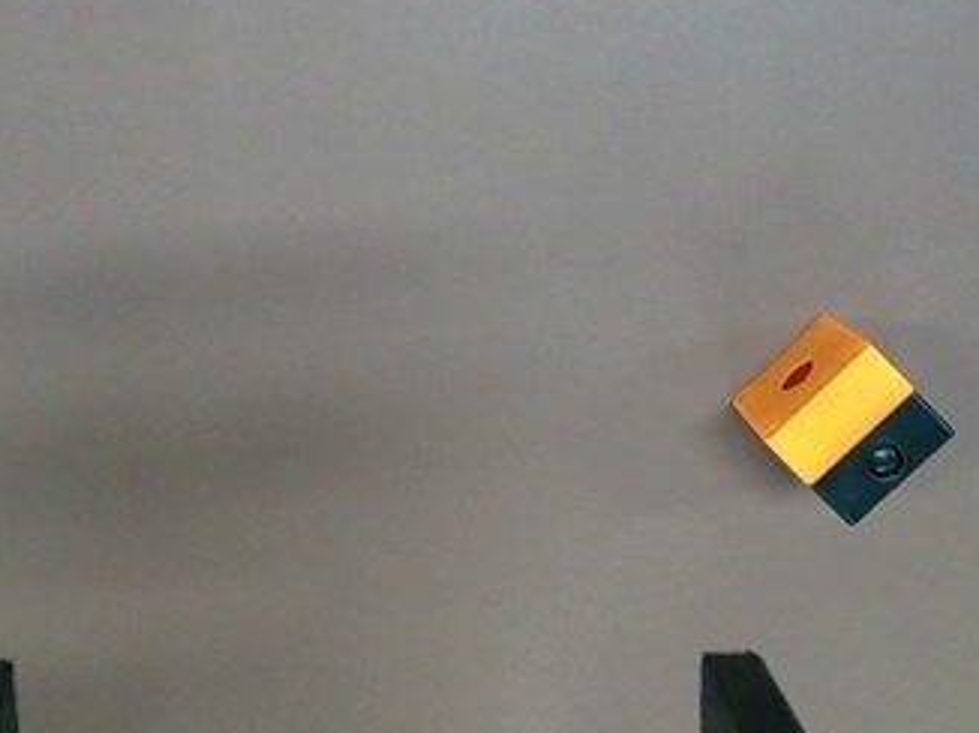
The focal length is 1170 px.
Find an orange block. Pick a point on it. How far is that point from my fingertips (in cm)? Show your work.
Where the fingertips would meet: at (360, 677), depth ≈ 16.4 cm
Orange block: at (812, 407), depth ≈ 57.0 cm
Ahead = object depth − fingertip depth = 57.0 − 16.4 = 40.6 cm
Right of the fingertips ≈ 19.5 cm
Down from the fingertips ≈ 1.5 cm
Total distance = √(ahead² + right² + down²) = √(40.6² + 19.5² + 1.5²) = 45.1 cm
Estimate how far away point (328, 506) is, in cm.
66.0
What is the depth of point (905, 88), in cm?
61.7
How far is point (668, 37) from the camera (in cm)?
61.4
